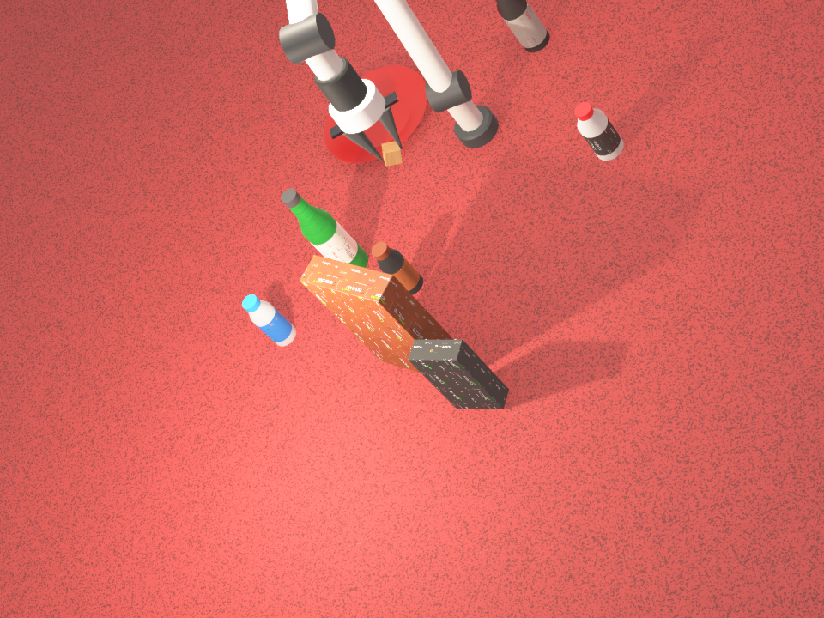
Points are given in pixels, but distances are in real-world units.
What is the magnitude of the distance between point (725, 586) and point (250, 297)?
1.05m

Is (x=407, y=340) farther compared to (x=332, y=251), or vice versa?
(x=332, y=251)

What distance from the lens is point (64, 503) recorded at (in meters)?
3.49

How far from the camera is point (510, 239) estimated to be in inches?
129.67

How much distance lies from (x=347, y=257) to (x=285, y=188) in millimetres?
315

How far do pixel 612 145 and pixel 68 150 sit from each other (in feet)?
4.37

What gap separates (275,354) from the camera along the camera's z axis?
342.6 centimetres

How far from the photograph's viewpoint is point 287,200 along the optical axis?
10.738ft

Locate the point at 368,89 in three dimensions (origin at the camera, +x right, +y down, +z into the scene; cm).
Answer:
(-6.7, -34.0, 292.3)

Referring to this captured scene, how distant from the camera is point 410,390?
322.8 centimetres

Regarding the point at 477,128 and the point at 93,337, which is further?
the point at 93,337

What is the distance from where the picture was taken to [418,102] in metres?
3.56

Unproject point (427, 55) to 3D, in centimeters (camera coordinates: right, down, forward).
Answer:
(2.8, -44.3, 329.1)

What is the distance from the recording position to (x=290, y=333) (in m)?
3.41

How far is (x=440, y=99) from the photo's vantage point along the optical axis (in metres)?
3.35

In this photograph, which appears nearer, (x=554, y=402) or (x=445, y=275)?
(x=554, y=402)

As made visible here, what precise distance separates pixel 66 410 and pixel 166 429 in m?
0.26
